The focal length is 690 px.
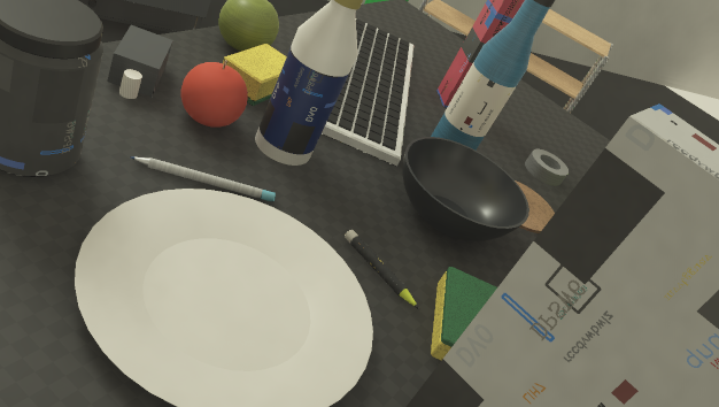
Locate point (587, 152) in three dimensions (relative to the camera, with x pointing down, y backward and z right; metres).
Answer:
(-0.080, -1.099, 0.357)

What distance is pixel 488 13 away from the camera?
945 mm

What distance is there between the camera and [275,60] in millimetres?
826

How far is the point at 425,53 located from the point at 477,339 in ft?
2.418

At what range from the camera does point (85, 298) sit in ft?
1.564

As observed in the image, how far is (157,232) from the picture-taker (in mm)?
563

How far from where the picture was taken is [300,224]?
637 mm

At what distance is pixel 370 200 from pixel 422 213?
58mm

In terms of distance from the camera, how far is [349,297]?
59.4 centimetres

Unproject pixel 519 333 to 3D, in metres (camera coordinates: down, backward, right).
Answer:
(0.087, -0.463, 0.106)

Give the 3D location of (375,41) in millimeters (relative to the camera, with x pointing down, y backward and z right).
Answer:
(-244, -1049, 23)

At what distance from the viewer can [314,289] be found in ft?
1.944

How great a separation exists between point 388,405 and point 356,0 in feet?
1.188

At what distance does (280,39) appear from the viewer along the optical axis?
95.6 cm

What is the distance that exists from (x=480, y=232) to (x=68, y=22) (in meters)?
0.426

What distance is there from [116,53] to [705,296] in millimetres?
571

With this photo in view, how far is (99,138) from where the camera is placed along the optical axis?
0.637m
